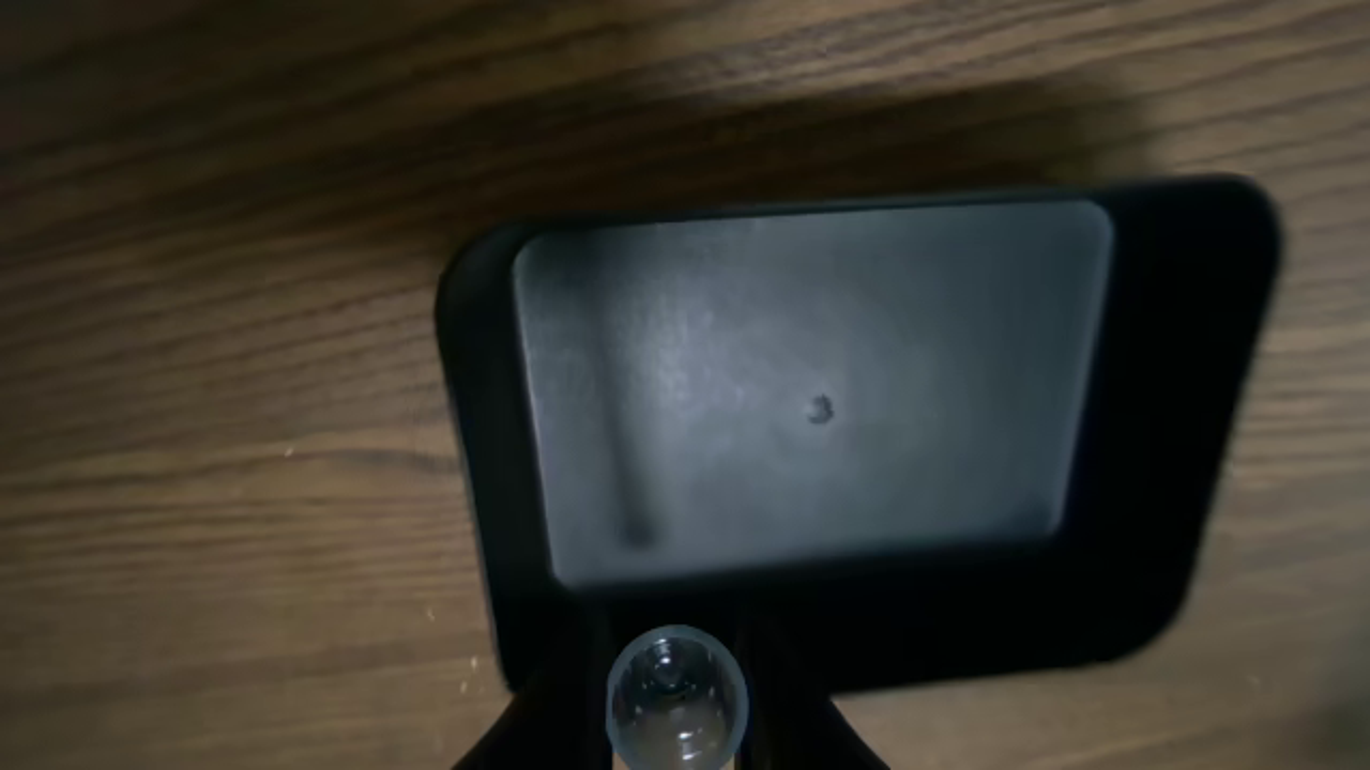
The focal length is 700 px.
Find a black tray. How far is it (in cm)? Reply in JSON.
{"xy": [848, 418], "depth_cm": 20.1}
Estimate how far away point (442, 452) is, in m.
0.194
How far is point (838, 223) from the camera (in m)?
0.180
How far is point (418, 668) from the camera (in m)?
0.220
